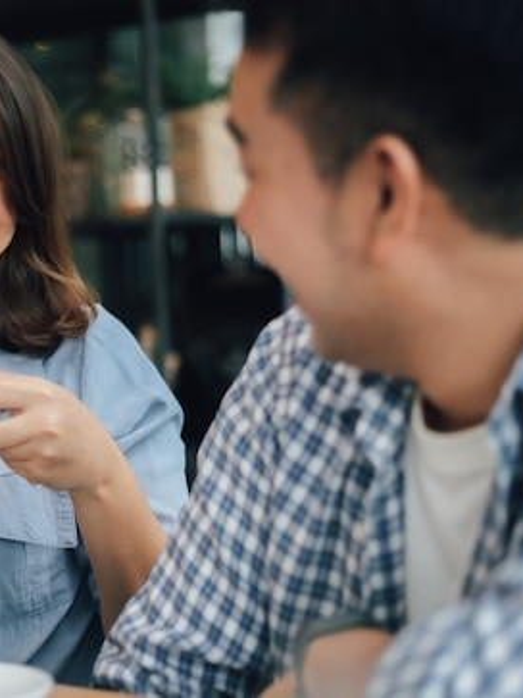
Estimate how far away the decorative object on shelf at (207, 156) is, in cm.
309.2
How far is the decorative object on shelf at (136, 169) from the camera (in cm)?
315.2
